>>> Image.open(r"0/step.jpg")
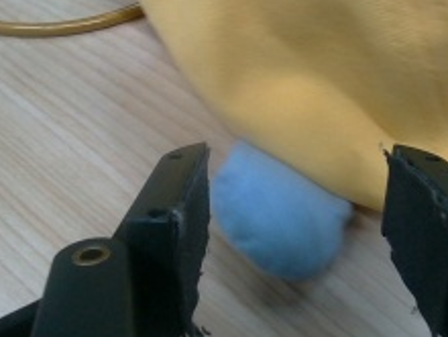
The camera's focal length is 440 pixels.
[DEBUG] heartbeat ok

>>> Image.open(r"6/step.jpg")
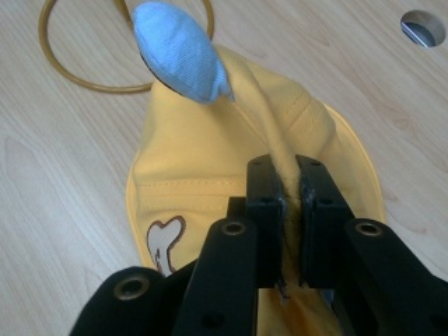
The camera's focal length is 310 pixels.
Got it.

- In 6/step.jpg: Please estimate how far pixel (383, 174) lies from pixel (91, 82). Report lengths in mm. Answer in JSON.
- {"answer_mm": 268}
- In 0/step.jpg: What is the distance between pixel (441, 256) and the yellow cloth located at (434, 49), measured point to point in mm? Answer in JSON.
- {"answer_mm": 61}
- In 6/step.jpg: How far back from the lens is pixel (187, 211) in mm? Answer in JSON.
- {"answer_mm": 137}
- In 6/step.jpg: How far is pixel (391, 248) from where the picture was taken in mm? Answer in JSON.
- {"answer_mm": 62}
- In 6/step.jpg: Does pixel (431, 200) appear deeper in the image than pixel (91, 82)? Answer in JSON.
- {"answer": false}
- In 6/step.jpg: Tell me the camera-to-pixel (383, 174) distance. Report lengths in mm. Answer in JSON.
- {"answer_mm": 250}
